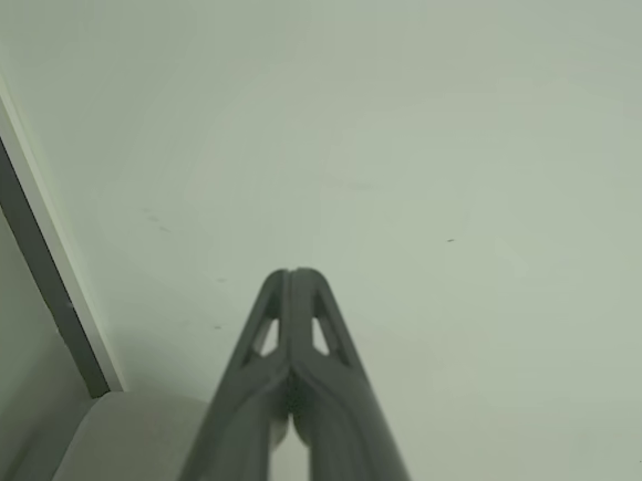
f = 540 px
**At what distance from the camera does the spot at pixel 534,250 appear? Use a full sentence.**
In camera coordinates, the spot at pixel 534,250 has a depth of 69.7 cm.

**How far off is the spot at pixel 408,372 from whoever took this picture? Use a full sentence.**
In this image, the depth of the spot at pixel 408,372 is roughly 80.7 cm.

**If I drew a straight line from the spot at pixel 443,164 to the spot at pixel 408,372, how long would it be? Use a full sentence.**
The segment joining the spot at pixel 443,164 and the spot at pixel 408,372 has a length of 32.7 cm.

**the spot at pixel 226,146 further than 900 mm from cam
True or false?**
False

